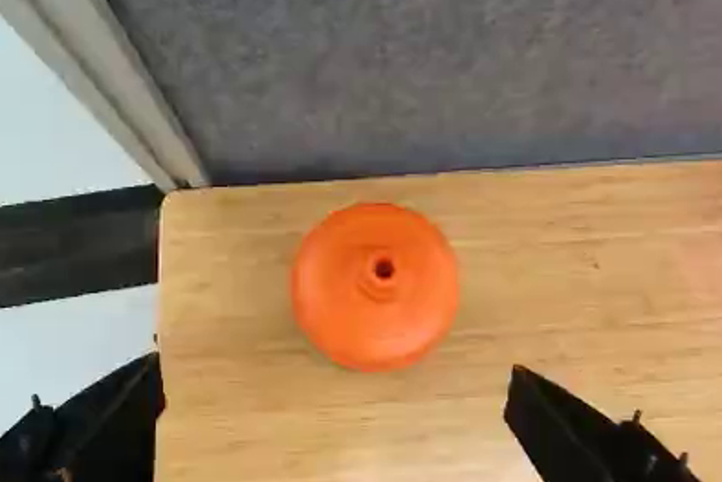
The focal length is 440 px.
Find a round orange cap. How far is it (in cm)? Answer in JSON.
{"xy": [372, 284], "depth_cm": 15.6}
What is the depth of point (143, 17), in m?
0.226
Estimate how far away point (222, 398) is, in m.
0.352
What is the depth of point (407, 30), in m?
0.252
